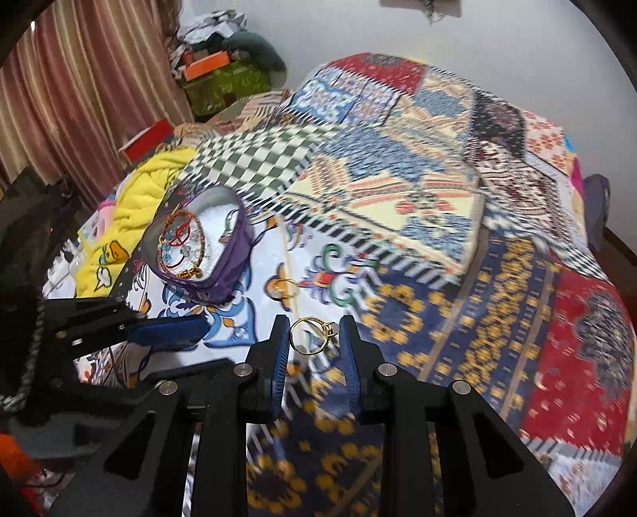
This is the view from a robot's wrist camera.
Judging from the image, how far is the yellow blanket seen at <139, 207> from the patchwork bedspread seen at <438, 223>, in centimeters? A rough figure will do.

Somewhere around 51 cm.

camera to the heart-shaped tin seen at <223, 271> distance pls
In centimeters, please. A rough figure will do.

It's roughly 17 cm from the lens.

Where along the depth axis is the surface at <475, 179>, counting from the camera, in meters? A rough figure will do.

Roughly 0.26 m from the viewpoint.

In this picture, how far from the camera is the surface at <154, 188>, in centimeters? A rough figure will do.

41 cm.

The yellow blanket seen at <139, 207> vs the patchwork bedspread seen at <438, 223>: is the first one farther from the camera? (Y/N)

Y

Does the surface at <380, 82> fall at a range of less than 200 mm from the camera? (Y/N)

N

